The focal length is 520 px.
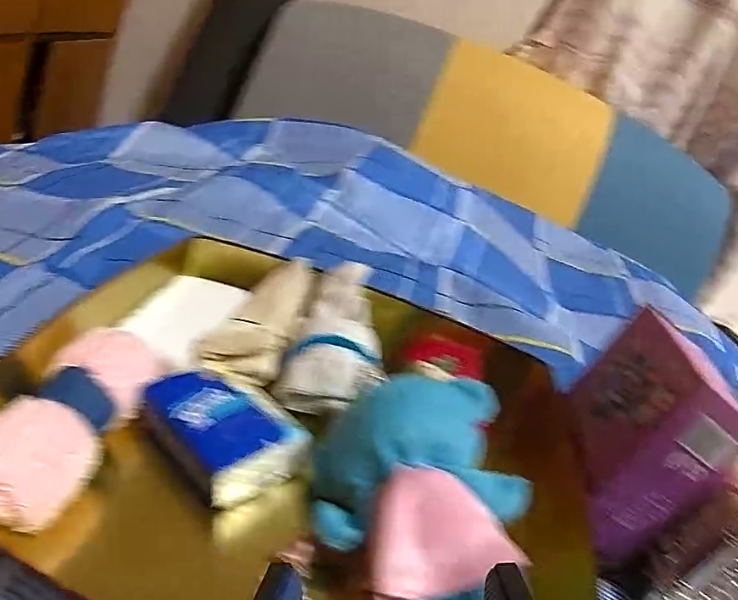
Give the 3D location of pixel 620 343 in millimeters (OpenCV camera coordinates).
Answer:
(151, 20, 289)

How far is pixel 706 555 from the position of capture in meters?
0.206

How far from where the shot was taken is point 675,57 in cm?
105.2

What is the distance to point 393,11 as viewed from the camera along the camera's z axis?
1178 millimetres

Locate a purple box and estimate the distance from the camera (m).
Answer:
(658, 430), 0.215 m

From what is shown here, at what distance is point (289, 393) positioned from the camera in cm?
27.2

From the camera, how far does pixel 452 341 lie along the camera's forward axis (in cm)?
36.1

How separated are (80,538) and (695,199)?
1.289m

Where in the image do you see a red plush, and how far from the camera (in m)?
(442, 353), 0.347 m

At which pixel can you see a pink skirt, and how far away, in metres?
[435,543], 0.183 metres

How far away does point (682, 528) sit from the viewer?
22.8 centimetres

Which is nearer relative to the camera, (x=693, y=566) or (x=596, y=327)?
(x=693, y=566)

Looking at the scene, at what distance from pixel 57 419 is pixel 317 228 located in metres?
0.449

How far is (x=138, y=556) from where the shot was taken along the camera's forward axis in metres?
0.179

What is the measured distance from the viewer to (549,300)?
73.7 centimetres

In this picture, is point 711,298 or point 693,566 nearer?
point 693,566

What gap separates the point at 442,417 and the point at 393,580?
0.080 m

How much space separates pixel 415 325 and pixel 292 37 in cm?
91.6

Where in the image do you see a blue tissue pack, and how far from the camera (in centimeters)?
(222, 438), 21.7 centimeters

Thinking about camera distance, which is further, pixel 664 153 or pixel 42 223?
pixel 664 153

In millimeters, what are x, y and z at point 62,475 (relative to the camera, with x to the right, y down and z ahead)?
(-125, 63, 175)

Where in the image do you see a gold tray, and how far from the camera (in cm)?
(150, 557), 18.1 cm
